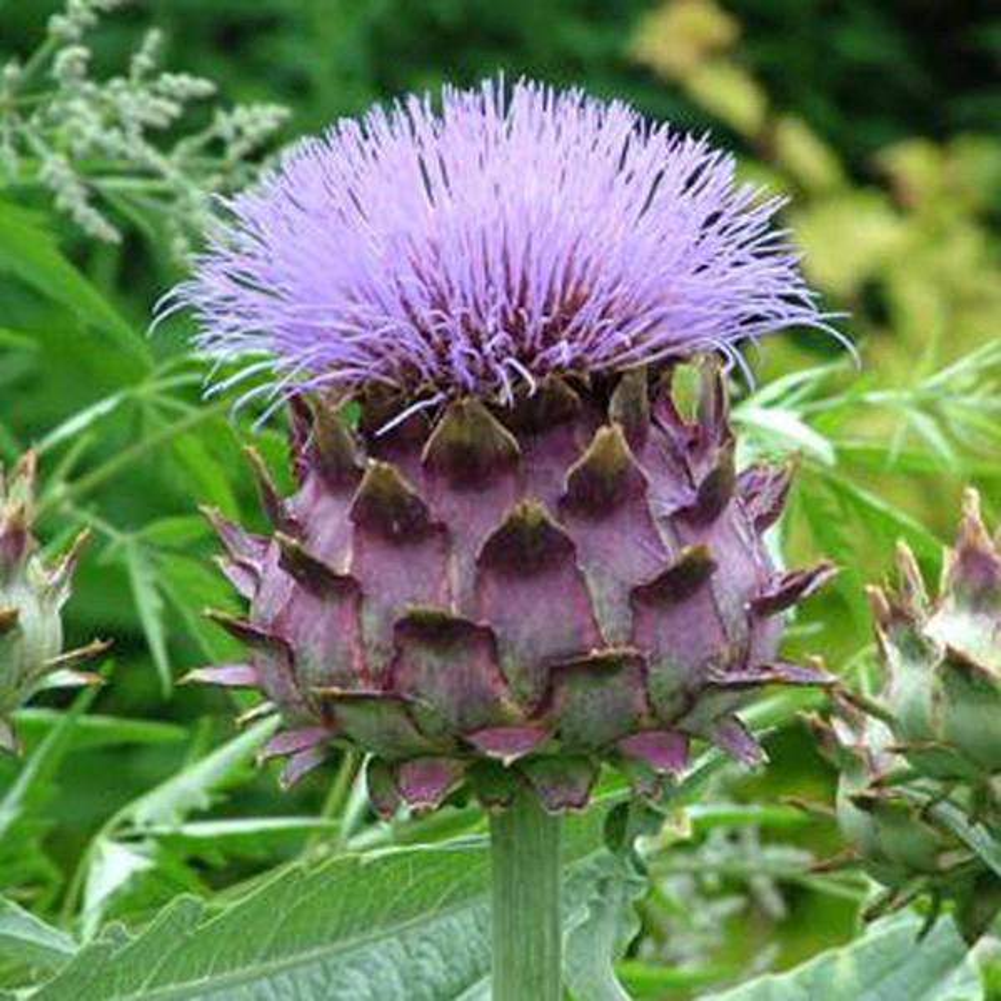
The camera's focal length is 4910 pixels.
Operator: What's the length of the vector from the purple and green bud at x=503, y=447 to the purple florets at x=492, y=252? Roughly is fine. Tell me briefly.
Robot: ~3 centimetres
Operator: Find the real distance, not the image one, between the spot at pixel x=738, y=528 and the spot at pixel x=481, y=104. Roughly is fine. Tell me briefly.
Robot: Close to 9 centimetres.
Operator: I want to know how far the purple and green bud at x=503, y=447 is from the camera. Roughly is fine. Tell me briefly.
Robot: Close to 76 centimetres.
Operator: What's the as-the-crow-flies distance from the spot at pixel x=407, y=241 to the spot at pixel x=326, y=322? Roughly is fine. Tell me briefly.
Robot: About 2 centimetres.
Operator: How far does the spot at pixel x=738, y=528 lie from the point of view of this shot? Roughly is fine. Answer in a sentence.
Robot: The depth is 78 centimetres.
